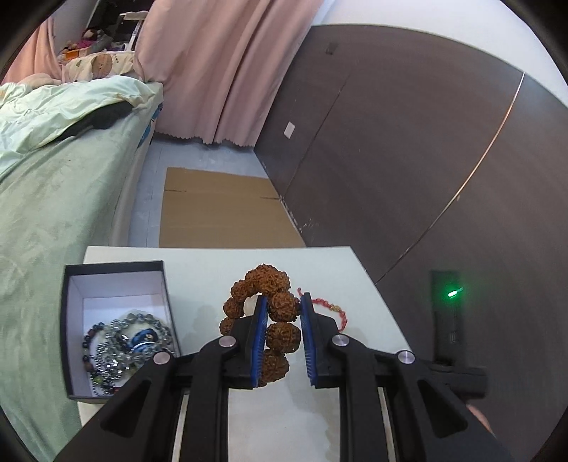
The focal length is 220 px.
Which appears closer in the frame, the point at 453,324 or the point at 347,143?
the point at 453,324

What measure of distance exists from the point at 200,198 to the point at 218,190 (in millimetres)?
135

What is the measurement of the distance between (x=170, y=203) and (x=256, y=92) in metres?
0.98

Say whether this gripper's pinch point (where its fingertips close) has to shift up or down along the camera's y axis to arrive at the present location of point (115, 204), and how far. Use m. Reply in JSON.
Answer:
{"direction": "up", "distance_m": 0.127}

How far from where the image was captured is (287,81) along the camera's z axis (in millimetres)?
1275

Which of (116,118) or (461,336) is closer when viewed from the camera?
(461,336)

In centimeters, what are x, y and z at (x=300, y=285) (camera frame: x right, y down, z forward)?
(2.3, 6.0, 31.1)

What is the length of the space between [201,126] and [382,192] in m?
1.30

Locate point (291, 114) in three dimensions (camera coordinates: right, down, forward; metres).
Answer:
(0.049, -0.834, 1.236)

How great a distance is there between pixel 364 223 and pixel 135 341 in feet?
2.69

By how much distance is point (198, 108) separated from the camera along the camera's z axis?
48.10 inches

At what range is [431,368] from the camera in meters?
0.11

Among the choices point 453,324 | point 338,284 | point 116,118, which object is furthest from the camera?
point 116,118

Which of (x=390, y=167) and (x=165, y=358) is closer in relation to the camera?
(x=165, y=358)

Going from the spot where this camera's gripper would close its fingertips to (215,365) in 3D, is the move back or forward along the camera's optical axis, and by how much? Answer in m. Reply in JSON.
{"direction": "back", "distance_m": 0.069}

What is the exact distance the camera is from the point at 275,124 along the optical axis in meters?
1.41

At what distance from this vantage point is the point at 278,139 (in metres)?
1.37

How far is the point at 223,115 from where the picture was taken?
4.295ft

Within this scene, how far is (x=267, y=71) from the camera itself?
3.780 feet

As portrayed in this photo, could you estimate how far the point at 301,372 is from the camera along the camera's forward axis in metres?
0.22

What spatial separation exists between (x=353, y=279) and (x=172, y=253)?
290 millimetres

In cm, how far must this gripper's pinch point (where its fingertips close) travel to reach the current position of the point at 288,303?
0.8

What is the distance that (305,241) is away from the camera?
114.0 cm

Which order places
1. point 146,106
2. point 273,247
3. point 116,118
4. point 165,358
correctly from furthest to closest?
point 273,247, point 146,106, point 116,118, point 165,358

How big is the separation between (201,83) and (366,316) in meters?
1.54

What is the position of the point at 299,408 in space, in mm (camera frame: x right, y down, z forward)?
(17, 177, 185)

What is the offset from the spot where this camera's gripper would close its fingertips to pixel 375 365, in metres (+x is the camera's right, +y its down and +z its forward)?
(0.034, 0.009, -0.065)
